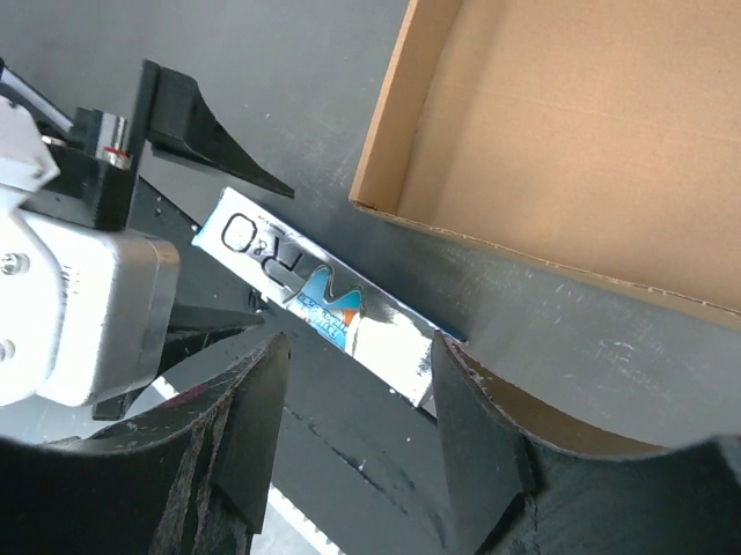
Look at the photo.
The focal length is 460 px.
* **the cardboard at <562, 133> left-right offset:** Right: 4.8 inches.
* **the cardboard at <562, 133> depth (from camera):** 10.8 inches.
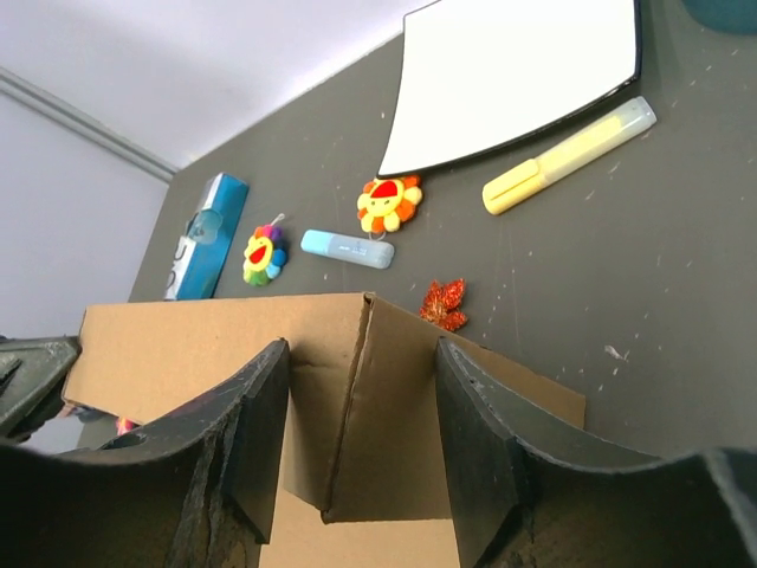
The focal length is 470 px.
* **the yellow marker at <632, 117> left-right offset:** Right: 6.4 inches.
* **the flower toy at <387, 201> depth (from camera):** 15.8 inches.
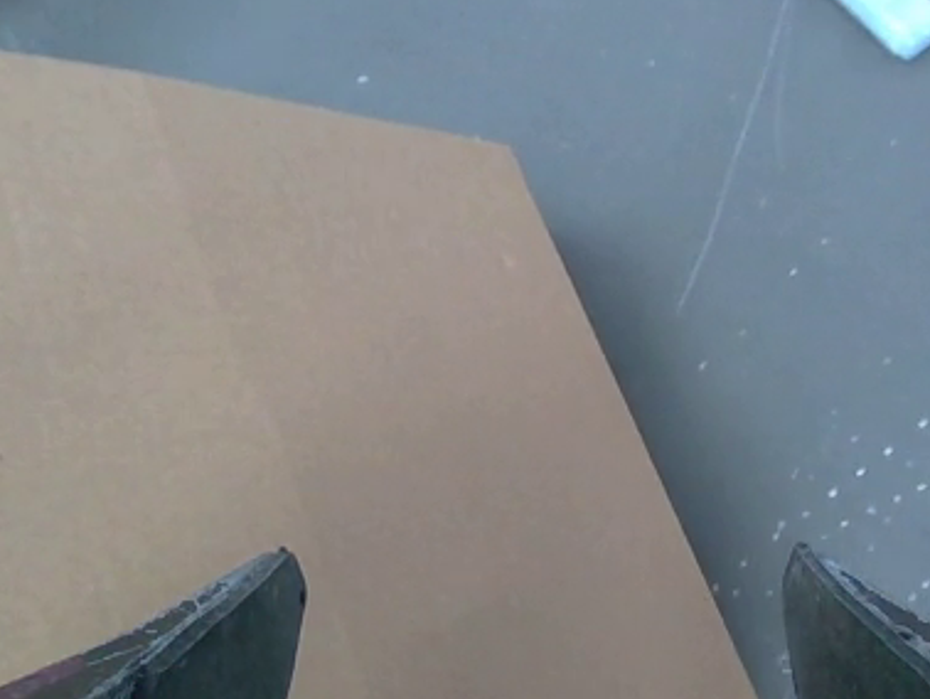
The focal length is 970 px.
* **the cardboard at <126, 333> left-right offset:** Left: 3.4 inches.
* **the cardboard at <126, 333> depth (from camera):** 7.7 inches.
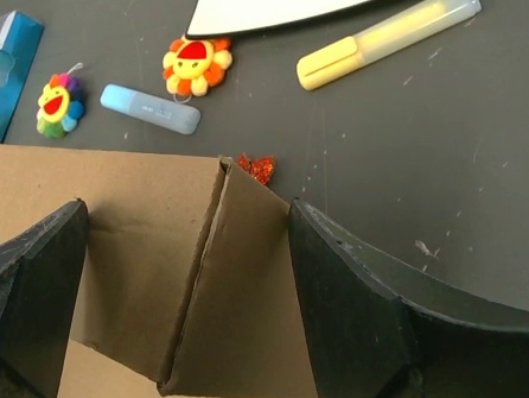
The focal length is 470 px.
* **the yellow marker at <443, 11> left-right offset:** Right: 6.0 inches.
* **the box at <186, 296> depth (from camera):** 4.7 inches.
